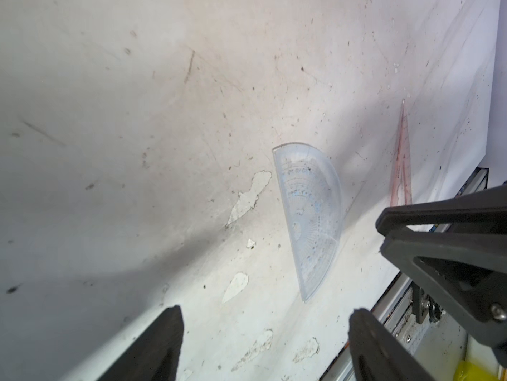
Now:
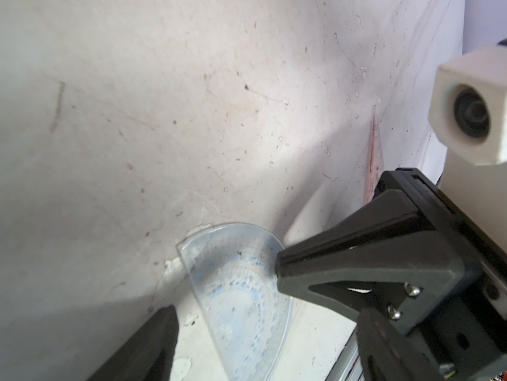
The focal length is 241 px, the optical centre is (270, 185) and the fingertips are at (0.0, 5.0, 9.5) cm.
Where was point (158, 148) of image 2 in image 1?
[242, 105]
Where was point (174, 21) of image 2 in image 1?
[259, 14]
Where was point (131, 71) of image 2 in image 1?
[231, 48]
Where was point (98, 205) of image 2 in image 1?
[204, 139]
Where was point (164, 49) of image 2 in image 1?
[252, 34]
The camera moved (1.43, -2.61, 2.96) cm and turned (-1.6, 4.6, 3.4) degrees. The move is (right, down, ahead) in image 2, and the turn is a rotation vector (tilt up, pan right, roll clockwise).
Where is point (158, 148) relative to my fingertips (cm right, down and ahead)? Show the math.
Same point in image 1: (242, 105)
Lens distortion: small
With the camera's turn undone = (242, 105) rotated by (1.6, -4.6, -3.4) degrees = (217, 99)
Disparity in x = 217 - 158 = 59 px
Pixels from centre = 217 - 270 = -53 px
Depth = (focal length · move right - pixels from centre · move ahead) / disparity = (241 · 1.43 - (-53) · 2.96) / 59 = (344.63 - (-156.88)) / 59 = 501.51 / 59 = 8.5 cm
Right of the camera = (x - centre x) · depth / focal length = (158 - 270) · 8.5 / 241 = -4.0 cm
Down from the camera = (y - centre y) · depth / focal length = (148 - 185) · 8.5 / 241 = -1.3 cm
Offset = (right, down, depth) - fingertips = (-4.0, -1.3, 8.5) - (0.0, 5.0, 9.5) = (-4.0, -6.3, -1.0) cm
Would the fingertips close on that exact spot? no
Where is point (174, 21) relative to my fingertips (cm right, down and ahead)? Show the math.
Same point in image 1: (259, 14)
Lens distortion: small
With the camera's turn undone = (259, 14) rotated by (1.6, -4.6, -3.4) degrees = (228, 4)
Disparity in x = 228 - 174 = 54 px
Pixels from centre = 228 - 270 = -42 px
Depth = (focal length · move right - pixels from centre · move ahead) / disparity = (241 · 1.43 - (-42) · 2.96) / 54 = (344.63 - (-124.32)) / 54 = 468.95 / 54 = 8.7 cm
Right of the camera ≈ -3.5 cm
Down from the camera ≈ -5.5 cm
Offset = (right, down, depth) - fingertips = (-3.5, -5.5, 8.7) - (0.0, 5.0, 9.5) = (-3.5, -10.5, -0.8) cm
Would the fingertips close on that exact spot? no
